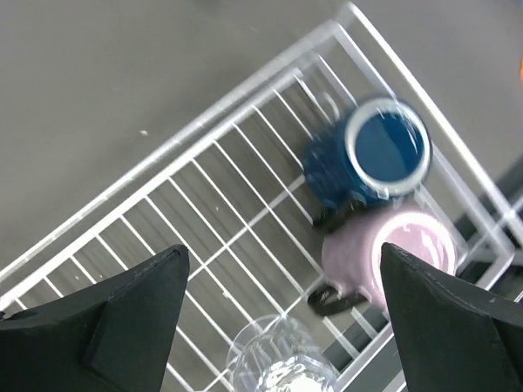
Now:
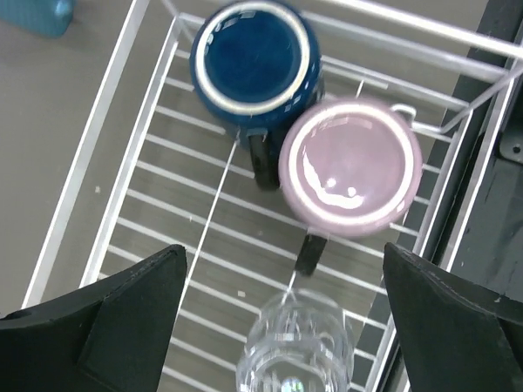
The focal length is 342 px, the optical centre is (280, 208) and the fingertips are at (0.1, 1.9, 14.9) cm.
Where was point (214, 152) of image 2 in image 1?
[278, 168]
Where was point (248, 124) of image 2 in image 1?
[359, 188]
